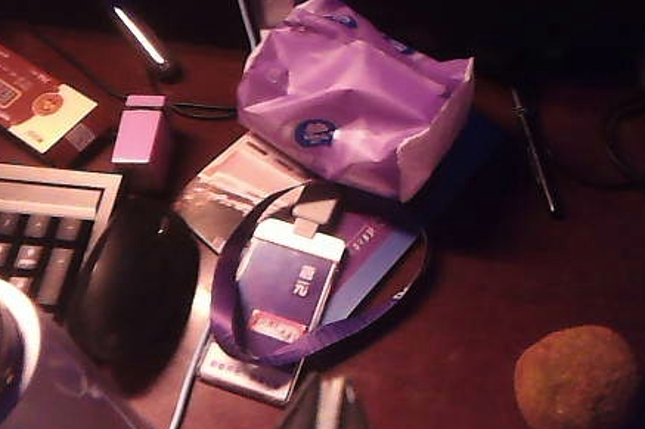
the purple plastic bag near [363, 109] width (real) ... 0.142m
